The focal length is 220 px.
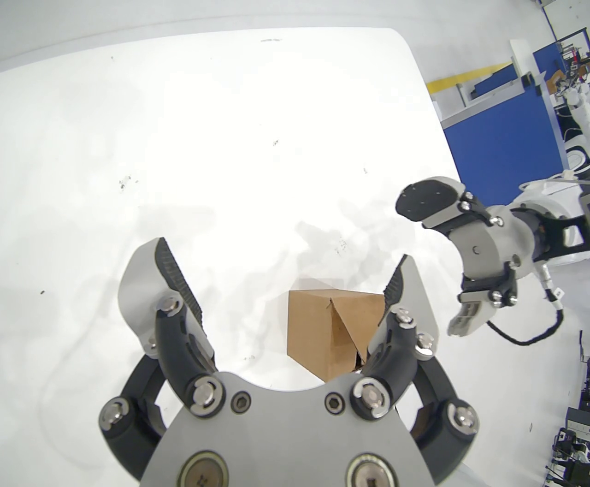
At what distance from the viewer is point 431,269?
0.43 m

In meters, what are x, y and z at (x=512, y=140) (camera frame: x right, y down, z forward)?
(0.815, -0.394, 0.730)

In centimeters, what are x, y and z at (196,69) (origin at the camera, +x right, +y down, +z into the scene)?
(-10.3, -20.3, 23.8)

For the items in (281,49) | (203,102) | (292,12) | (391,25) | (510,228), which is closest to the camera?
(510,228)

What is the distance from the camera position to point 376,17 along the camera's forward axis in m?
1.58

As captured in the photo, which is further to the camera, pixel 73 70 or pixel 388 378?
pixel 73 70

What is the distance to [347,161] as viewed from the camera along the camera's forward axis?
1.110ft

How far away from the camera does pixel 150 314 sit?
0.08m

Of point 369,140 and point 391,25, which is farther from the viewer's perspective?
point 391,25

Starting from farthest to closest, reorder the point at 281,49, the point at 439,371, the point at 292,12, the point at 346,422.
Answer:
the point at 292,12, the point at 281,49, the point at 439,371, the point at 346,422

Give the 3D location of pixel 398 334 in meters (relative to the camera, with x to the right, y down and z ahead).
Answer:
(0.040, 0.030, 0.078)

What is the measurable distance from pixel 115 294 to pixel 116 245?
44 mm

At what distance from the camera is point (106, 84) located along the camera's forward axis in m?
0.20

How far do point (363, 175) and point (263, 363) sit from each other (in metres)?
0.31

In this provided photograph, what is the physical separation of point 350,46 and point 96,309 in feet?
1.70

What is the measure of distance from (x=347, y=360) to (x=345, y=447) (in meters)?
0.18

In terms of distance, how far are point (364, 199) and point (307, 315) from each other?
21.4cm

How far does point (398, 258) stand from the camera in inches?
15.00

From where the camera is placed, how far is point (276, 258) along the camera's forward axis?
27.1 cm

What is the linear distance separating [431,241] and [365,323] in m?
0.32

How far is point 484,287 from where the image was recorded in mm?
190

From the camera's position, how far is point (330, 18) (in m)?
1.34

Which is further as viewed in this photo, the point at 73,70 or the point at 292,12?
the point at 292,12
